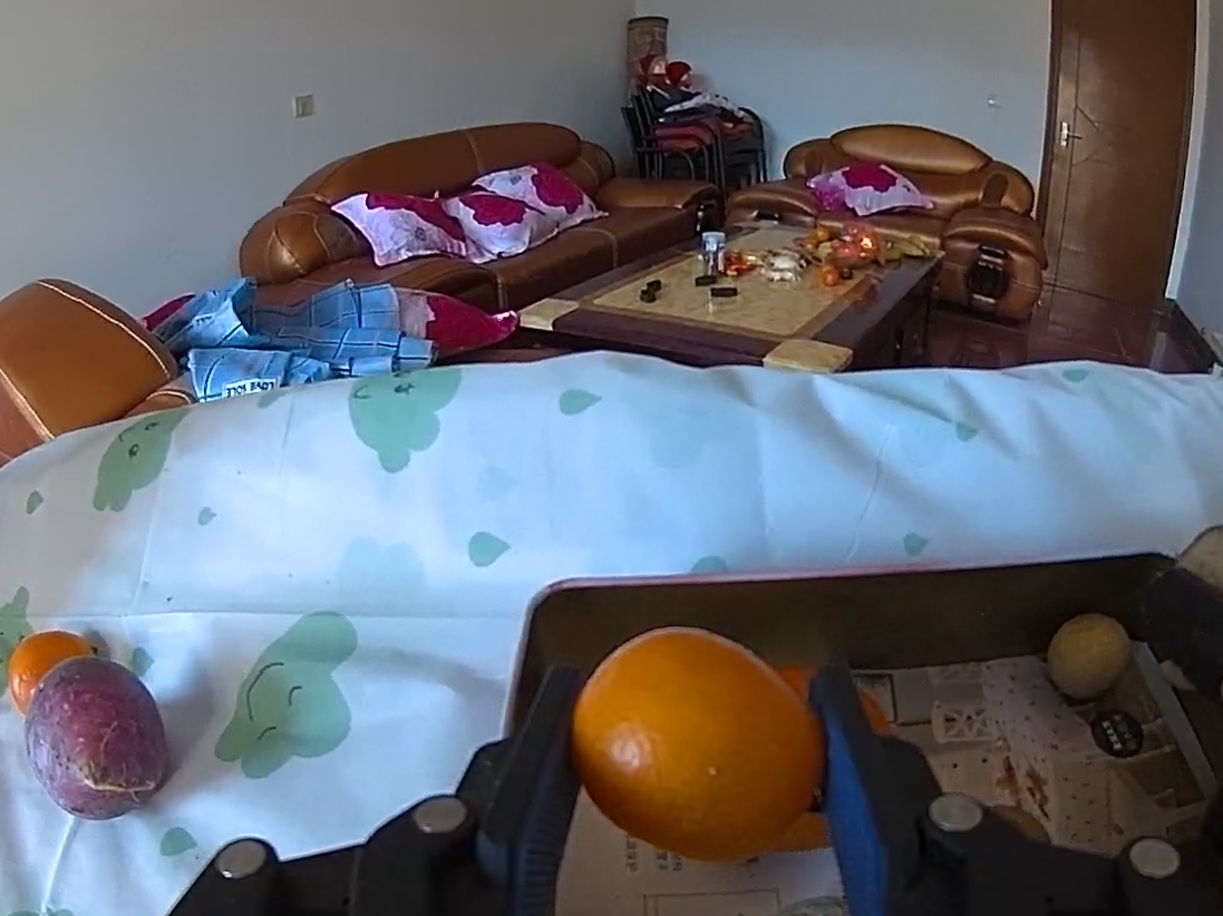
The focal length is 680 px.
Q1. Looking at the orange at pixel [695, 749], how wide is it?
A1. about 38 millimeters

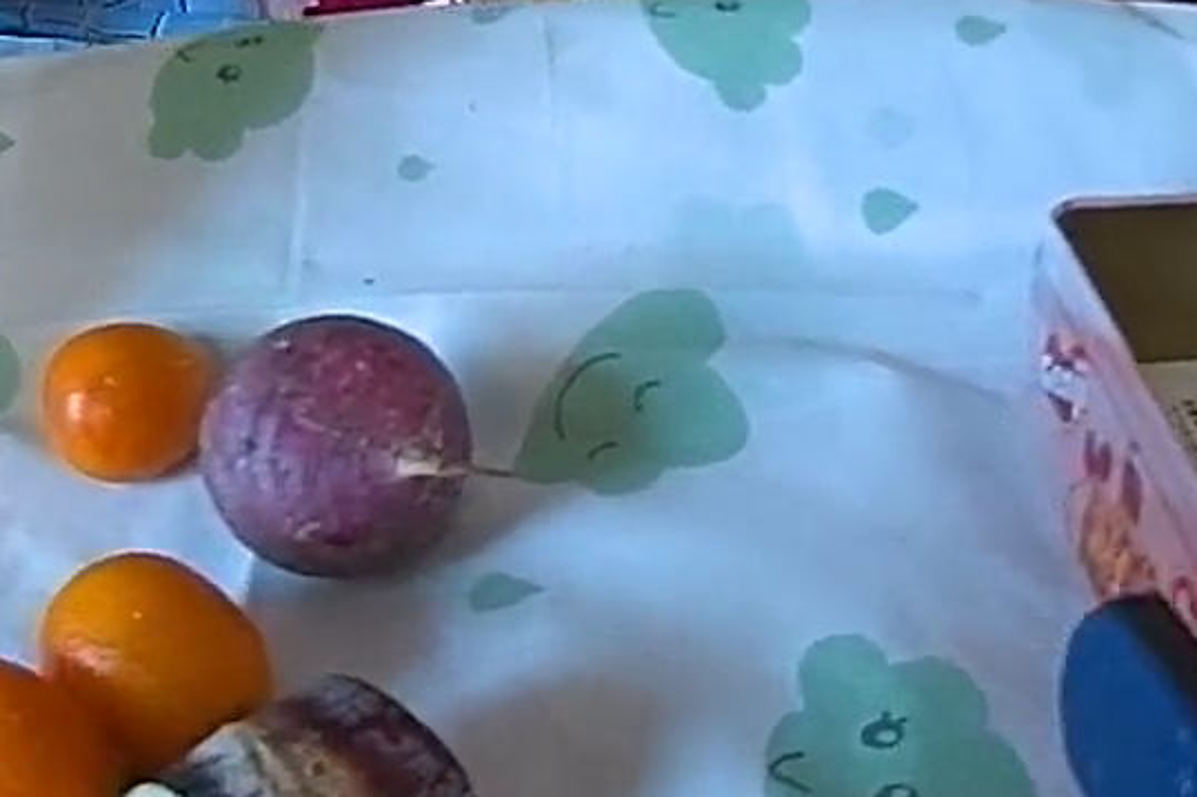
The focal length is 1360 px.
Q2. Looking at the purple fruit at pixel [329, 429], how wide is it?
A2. about 50 millimeters

